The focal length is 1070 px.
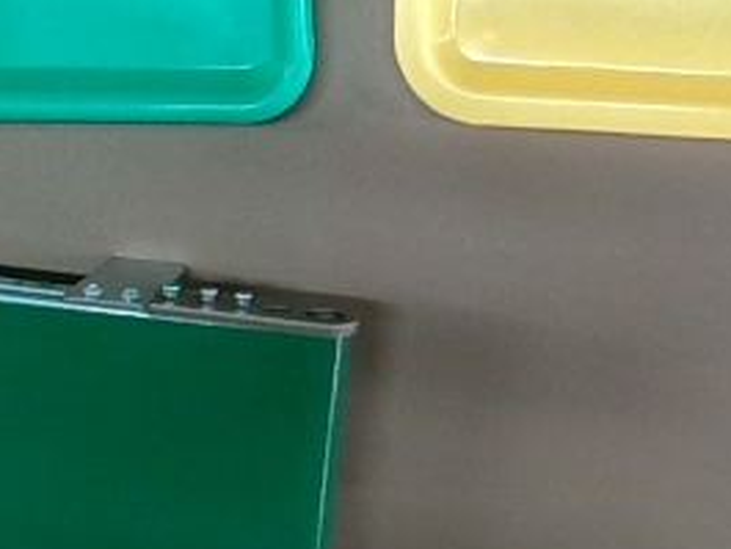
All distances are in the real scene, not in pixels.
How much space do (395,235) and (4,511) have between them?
7.86 inches

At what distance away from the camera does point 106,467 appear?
46.1 centimetres

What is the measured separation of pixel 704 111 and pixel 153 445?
0.885 feet

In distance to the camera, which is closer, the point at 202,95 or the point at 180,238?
the point at 202,95

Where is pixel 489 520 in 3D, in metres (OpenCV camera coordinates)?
(0.061, 0.120, 0.523)

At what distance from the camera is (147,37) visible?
1.579 ft

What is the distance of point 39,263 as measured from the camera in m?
0.515

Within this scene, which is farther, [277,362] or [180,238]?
[180,238]

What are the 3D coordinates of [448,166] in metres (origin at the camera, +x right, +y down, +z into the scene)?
(0.038, -0.049, 0.481)

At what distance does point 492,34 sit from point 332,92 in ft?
0.247

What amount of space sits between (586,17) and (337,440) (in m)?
0.211

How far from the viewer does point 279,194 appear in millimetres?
494

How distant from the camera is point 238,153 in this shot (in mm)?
491

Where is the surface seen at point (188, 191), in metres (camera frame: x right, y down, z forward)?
(-0.078, -0.038, 0.498)

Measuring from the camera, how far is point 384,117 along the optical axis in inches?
18.85

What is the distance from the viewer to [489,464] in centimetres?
51.6

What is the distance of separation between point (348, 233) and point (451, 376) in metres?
0.083

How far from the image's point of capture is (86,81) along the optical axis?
0.480m

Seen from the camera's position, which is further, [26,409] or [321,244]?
[321,244]

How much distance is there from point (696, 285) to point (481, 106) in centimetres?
13.3

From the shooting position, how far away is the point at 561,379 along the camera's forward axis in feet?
1.642
